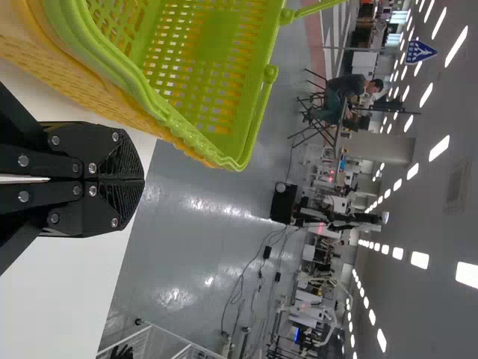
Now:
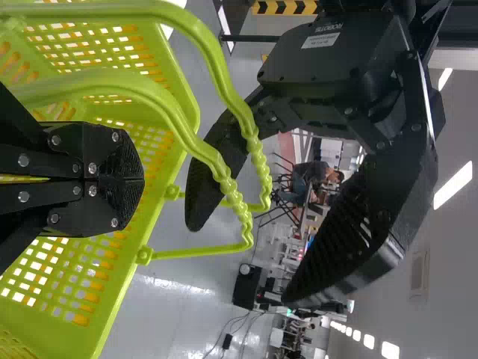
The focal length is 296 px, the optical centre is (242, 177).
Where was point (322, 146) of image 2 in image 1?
[354, 62]
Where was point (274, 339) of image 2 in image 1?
[306, 254]
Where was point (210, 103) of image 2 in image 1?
hidden
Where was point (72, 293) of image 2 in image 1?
[211, 109]
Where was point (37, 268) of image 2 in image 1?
[172, 94]
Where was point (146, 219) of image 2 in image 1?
[267, 41]
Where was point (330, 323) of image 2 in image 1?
[358, 241]
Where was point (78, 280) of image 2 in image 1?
[213, 99]
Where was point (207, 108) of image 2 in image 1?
hidden
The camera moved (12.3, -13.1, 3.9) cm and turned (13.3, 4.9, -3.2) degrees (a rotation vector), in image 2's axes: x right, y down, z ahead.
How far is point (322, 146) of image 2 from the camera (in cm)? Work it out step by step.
Match in image 1: (354, 62)
Lens distortion: small
Without the rotation = (354, 62) rotated by (-13.3, -4.9, 3.2) degrees = (324, 143)
Shift in y = 143 − 146 = -3 px, too small to triangulate
Depth by eye ≈ 871.3 cm
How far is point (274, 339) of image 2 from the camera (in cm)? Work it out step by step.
Match in image 1: (306, 254)
Lens distortion: small
Without the rotation = (306, 254) rotated by (-13.3, -4.9, 3.2) degrees = (278, 335)
Shift in x = 278 − 274 = 4 px, too small to triangulate
Depth by eye ≈ 798.1 cm
